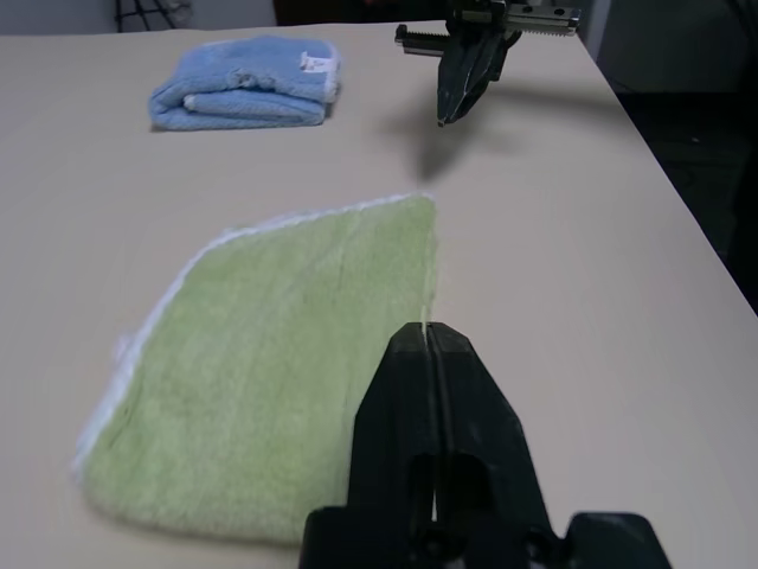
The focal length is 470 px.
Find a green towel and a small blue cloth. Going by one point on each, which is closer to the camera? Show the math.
Green towel: pixel (219, 432), depth ≈ 19.3 cm
Small blue cloth: pixel (262, 82), depth ≈ 41.4 cm
Compare the depths: 19.3 < 41.4
Closer to the camera: green towel
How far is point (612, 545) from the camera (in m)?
0.062
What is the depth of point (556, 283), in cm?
25.9
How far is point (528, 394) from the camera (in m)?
0.209
